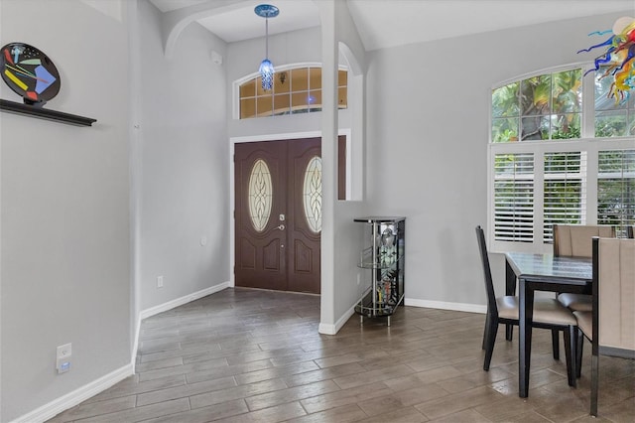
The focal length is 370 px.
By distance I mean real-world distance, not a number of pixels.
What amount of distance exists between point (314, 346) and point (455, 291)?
193 cm

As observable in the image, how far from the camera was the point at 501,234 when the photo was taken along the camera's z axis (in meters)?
4.08

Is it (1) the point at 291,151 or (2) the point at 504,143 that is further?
(1) the point at 291,151

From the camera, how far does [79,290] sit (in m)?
2.34

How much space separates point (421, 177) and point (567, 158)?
1454 millimetres

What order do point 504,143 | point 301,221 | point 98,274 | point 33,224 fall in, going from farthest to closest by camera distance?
point 301,221 → point 504,143 → point 98,274 → point 33,224

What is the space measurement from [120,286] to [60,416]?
32.1 inches

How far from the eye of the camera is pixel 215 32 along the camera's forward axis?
5020 mm

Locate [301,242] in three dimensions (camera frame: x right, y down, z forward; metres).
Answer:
(-0.22, 0.43, 5.09)

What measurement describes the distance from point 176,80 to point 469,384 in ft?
14.0

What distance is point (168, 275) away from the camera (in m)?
4.34

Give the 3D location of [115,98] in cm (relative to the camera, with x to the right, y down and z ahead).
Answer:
(-139, -78, 257)

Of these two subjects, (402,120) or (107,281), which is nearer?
(107,281)

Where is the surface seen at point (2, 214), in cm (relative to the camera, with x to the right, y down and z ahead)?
(-164, 2, 194)

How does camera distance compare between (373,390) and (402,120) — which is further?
(402,120)

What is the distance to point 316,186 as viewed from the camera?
498 centimetres

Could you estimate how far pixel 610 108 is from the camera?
371 cm

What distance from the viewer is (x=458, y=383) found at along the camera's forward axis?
2.53 metres

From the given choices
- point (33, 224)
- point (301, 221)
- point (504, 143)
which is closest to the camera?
point (33, 224)

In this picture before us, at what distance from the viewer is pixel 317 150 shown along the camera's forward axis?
4973 millimetres

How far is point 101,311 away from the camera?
2.49 m

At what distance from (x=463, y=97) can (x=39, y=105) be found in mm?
3857

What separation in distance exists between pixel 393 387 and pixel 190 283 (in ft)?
10.0
